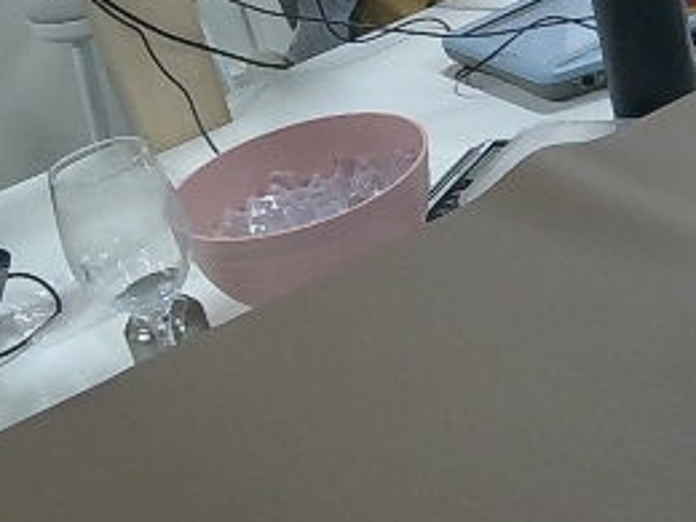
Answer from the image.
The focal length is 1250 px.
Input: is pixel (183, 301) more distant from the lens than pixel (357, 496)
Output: Yep.
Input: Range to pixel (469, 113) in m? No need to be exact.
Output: Roughly 1.16 metres.
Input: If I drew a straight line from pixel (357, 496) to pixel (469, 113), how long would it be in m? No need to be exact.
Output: Roughly 0.67 metres.
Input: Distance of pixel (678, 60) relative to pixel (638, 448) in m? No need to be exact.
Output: Roughly 0.52 metres.
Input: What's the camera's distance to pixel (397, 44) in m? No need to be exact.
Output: Roughly 1.41 metres.
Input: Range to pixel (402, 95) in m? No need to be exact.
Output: Roughly 1.25 metres.
